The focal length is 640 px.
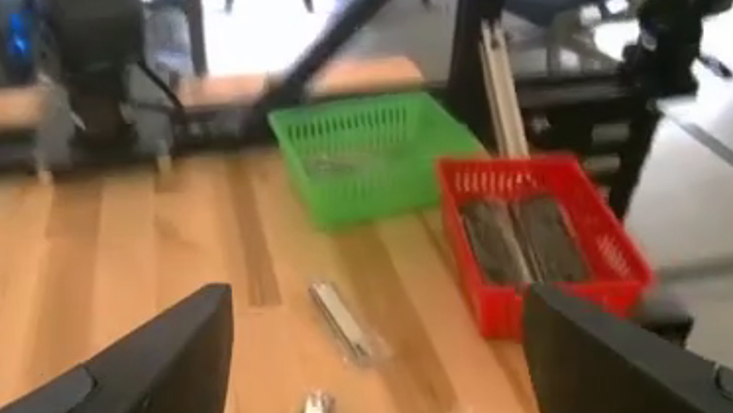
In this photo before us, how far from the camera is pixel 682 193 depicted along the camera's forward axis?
83.42 inches

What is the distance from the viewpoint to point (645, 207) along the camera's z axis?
80.52 inches

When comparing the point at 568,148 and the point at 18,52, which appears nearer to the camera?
the point at 568,148

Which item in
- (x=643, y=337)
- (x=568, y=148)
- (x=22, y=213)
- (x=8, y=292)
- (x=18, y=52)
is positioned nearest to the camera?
(x=643, y=337)

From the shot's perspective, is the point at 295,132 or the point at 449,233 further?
the point at 295,132

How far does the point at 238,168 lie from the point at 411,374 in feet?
0.924

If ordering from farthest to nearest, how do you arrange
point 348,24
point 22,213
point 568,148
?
point 568,148, point 348,24, point 22,213

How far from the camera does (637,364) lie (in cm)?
7.6

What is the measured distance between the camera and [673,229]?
195.1 centimetres

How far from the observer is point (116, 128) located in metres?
0.578

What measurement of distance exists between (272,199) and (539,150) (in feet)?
1.052

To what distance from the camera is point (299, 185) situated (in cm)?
54.4

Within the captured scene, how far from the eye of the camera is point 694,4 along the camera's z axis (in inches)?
26.54

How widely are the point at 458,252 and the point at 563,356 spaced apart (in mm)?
378

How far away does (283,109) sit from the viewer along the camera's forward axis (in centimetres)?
61.7

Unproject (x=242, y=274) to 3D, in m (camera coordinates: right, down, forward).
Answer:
(-0.094, 0.051, 0.479)

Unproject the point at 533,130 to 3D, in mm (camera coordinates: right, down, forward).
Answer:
(181, -83, 704)

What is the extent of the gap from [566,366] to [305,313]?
0.366 meters

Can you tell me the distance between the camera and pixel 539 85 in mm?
723

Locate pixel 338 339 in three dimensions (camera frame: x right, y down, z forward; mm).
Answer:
(-19, 89, 429)

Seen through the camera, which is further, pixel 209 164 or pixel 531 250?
pixel 209 164

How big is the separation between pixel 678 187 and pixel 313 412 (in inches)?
81.24

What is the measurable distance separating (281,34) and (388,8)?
2.566 meters
